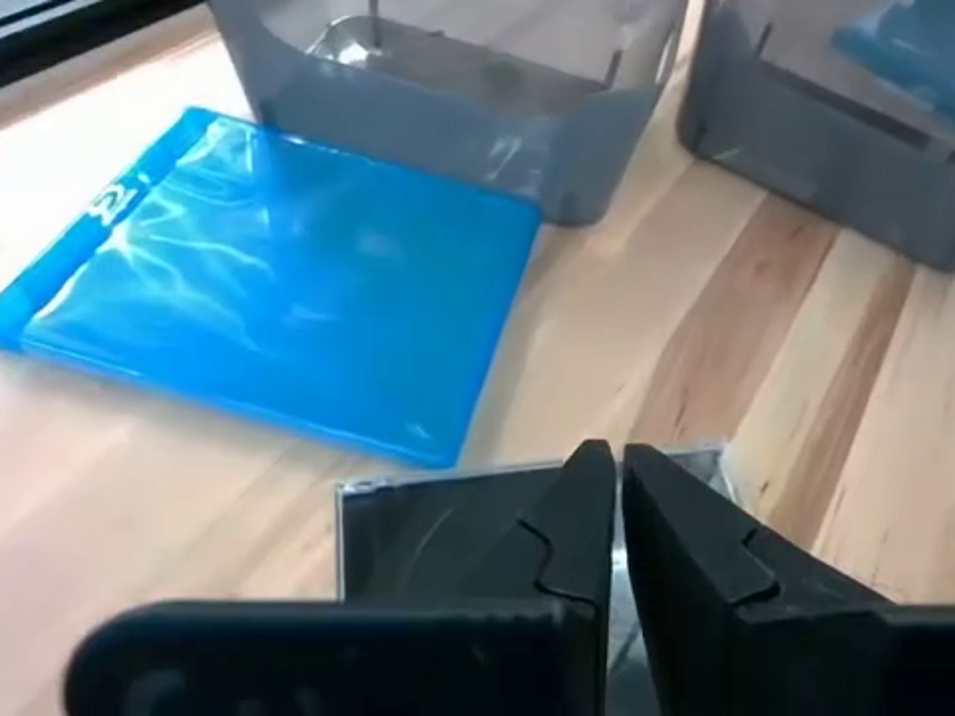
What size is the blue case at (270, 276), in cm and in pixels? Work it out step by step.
Real span ≈ 16.9 cm
Edges: (75, 221), (496, 341)
Span in the image = √((496 - 75)² + (341 - 221)²) = 438 px
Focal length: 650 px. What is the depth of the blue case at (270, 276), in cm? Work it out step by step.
Depth = focal length · real span / span in the image = 650 · 16.9 / 438 = 25.1 cm
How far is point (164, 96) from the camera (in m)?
0.311
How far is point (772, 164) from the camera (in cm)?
33.5
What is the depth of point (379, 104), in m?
0.268
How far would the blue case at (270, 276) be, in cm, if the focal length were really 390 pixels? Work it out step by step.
Depth = focal length · real span / span in the image = 390 · 16.9 / 438 = 15.0 cm
